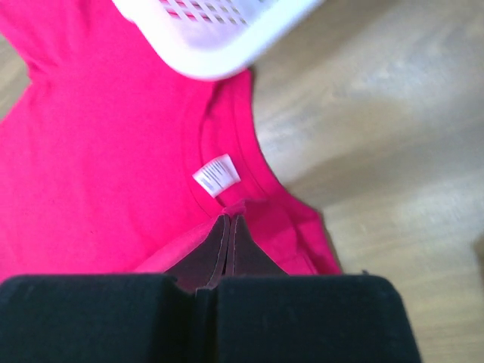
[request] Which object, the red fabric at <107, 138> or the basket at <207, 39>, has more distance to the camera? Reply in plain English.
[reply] Between the red fabric at <107, 138> and the basket at <207, 39>, the more distant from the lens is the red fabric.
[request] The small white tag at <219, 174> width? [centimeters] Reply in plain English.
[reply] A gripper closing on the small white tag at <219, 174> needs an opening of about 2.7cm.
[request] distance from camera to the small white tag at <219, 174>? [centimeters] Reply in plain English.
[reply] Seen from the camera, the small white tag at <219, 174> lies at a depth of 25.0cm.
